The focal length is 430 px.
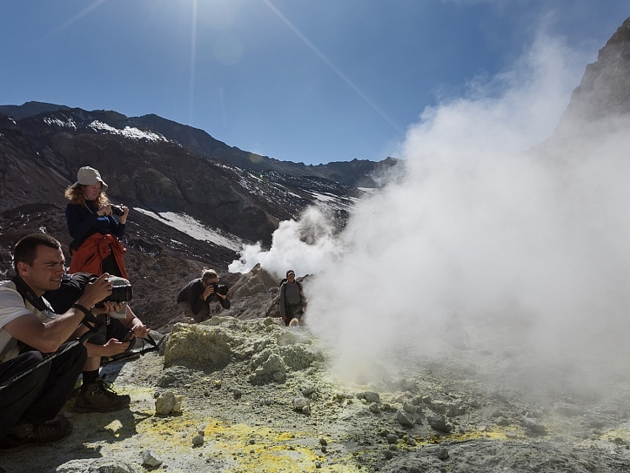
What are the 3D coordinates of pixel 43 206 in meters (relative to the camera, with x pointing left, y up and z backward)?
(17.07, 1.91, -25.76)

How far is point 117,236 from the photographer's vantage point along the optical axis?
363 centimetres

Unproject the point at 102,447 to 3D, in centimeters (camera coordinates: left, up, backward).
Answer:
(104, -103, -202)

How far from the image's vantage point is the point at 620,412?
258 centimetres

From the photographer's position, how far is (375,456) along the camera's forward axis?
199 cm

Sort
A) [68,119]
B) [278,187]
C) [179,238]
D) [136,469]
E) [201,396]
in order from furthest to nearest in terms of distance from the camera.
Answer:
[278,187] > [68,119] > [179,238] > [201,396] > [136,469]

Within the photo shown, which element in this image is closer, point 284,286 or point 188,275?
point 284,286

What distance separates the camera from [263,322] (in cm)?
507

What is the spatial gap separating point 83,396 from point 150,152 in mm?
48848

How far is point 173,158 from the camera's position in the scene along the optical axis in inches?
1899

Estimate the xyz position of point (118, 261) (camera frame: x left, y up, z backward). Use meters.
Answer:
(1.65, -0.21, -3.47)

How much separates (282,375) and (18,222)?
2562 centimetres

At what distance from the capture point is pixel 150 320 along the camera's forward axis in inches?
656

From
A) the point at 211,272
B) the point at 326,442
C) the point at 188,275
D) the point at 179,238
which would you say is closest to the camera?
the point at 326,442

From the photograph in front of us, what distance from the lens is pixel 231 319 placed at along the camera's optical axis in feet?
16.8

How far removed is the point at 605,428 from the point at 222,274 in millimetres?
20878

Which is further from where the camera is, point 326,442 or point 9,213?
point 9,213

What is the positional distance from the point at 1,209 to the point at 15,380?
2957 centimetres

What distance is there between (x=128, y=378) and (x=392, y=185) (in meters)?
7.71

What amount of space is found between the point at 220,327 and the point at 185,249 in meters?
26.3

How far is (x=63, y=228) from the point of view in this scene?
75.2 ft

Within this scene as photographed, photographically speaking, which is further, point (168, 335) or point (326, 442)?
point (168, 335)

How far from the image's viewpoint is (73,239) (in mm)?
3465
